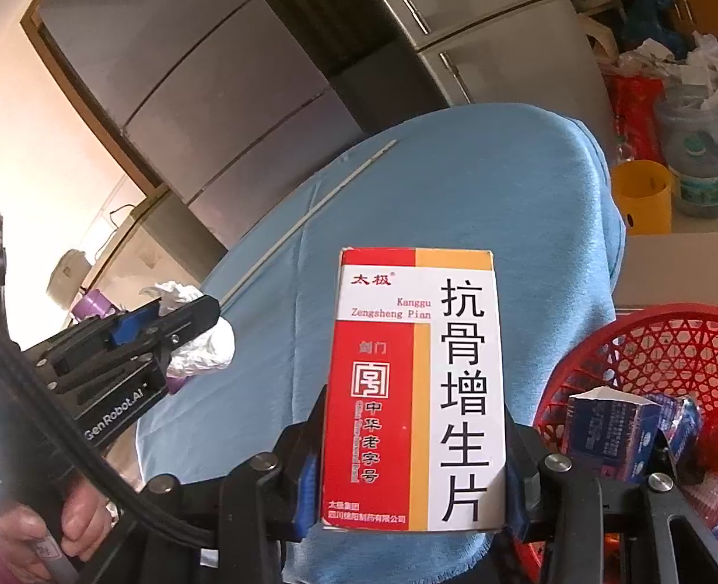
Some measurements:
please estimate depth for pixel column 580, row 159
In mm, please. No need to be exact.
302
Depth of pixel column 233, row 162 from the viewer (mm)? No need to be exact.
935
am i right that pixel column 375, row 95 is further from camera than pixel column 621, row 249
yes
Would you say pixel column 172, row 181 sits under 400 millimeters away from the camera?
no
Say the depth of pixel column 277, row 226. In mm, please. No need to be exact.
763
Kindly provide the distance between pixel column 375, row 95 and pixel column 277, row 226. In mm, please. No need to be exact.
1006
